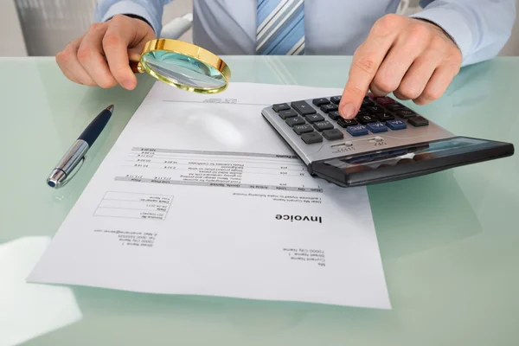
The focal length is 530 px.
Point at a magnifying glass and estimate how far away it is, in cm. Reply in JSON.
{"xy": [183, 66], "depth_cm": 48.2}
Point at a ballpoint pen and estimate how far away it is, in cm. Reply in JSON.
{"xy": [79, 149], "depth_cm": 45.0}
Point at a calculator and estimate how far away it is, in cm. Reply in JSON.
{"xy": [374, 141], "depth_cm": 44.0}
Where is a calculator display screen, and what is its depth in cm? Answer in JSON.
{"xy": [411, 159], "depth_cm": 39.3}
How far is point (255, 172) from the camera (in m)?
0.43
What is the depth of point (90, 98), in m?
0.56
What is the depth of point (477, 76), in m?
0.62
